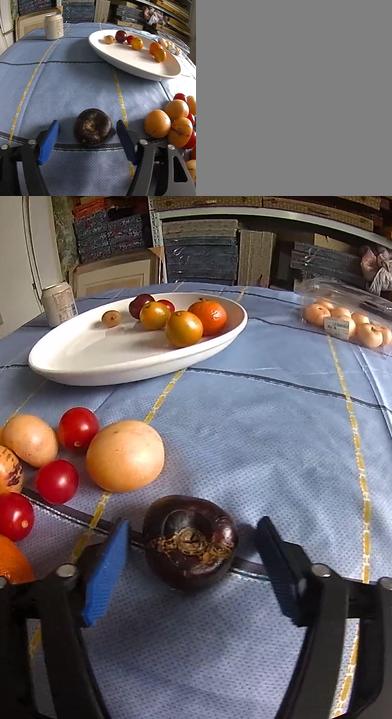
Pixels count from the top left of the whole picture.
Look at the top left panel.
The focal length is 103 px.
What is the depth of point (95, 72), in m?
0.191
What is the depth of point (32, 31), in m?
0.369
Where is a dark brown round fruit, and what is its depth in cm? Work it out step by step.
Pixel: (92, 128)
Opposite edges: (76, 120), (109, 134)
Size in the image = √((109 - 76)² + (134 - 120)²) = 36 px
Real size ≈ 3.9 cm
Depth = focal length × real size / size in the image = 103 × 3.9 / 36 = 11.2 cm
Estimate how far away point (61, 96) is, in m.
0.153
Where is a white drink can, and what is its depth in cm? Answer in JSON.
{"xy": [53, 26], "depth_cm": 26.3}
